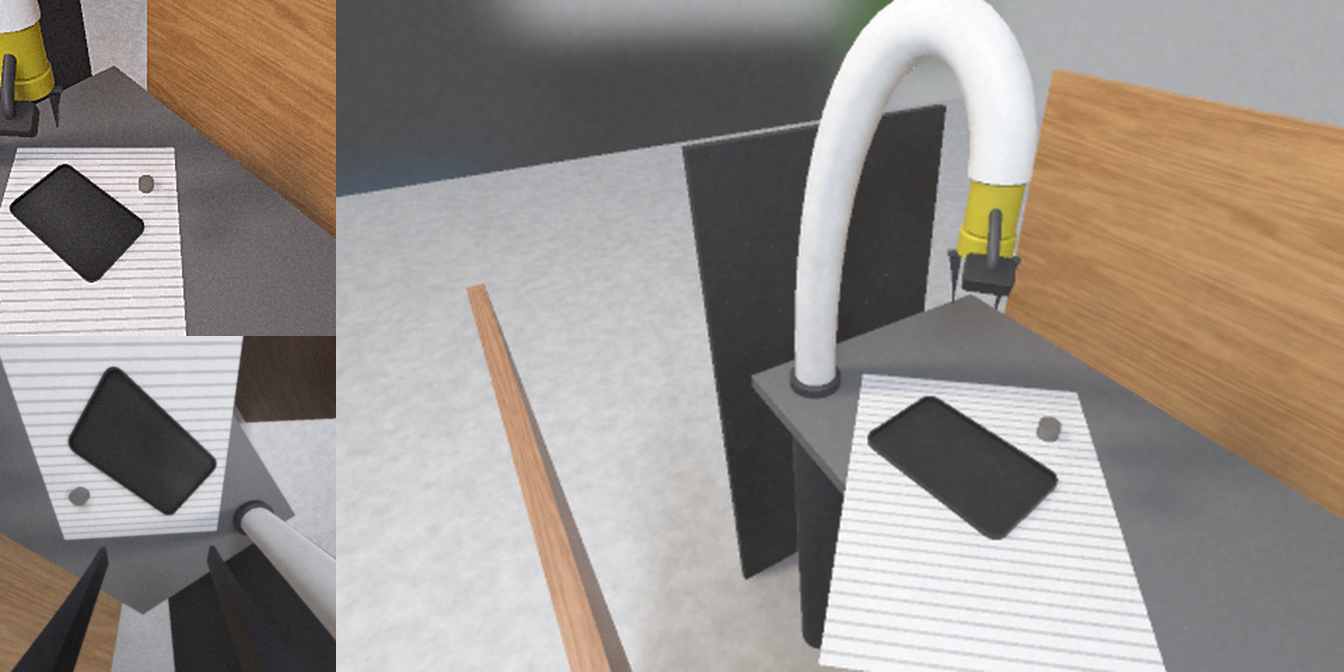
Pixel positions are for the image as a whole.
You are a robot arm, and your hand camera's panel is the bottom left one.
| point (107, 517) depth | 0.370m |
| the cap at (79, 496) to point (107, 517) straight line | 0.080m |
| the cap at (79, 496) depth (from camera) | 0.318m |
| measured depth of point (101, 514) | 0.365m |
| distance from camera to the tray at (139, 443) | 0.307m |
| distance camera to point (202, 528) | 0.407m |
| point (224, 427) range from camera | 0.312m |
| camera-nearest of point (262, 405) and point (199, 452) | point (199, 452) |
